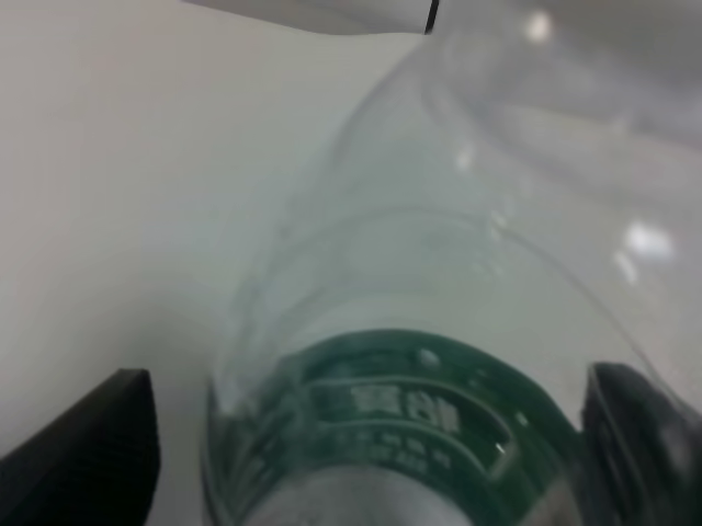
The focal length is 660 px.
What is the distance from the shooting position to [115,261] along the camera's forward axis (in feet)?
0.72

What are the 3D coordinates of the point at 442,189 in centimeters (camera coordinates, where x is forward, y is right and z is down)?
(29.1, 4.1, -3.5)

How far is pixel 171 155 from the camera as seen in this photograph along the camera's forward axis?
0.865ft

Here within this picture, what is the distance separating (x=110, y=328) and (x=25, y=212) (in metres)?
0.06

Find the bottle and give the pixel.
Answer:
(440,273)

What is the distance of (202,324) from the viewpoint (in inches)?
8.14

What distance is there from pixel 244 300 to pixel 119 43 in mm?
169

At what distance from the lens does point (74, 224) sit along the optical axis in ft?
0.75

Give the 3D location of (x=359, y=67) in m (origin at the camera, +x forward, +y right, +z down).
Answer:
(0.335, 0.005, -0.101)

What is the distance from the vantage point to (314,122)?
0.29 meters

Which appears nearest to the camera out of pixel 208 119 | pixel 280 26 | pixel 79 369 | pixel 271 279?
pixel 79 369

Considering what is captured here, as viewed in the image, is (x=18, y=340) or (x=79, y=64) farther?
(x=79, y=64)

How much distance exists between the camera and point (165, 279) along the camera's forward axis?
0.714ft

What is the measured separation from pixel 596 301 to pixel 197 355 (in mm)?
154

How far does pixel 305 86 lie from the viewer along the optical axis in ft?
1.03

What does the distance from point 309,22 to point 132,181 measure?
15.9 centimetres

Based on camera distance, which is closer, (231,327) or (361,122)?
(231,327)

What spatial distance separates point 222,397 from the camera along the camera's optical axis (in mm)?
190
